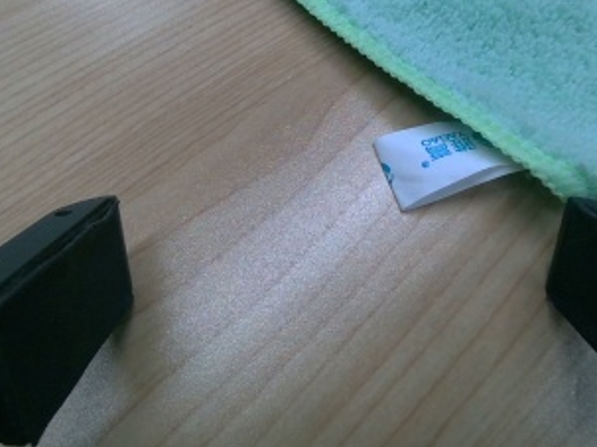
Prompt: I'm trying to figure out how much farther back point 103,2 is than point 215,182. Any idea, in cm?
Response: Point 103,2 is 2.4 cm farther back.

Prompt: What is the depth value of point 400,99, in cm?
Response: The camera is 11.5 cm from point 400,99.

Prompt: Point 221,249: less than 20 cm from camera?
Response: Yes

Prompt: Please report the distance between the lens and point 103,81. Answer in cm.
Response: Point 103,81 sits about 12.0 cm away.

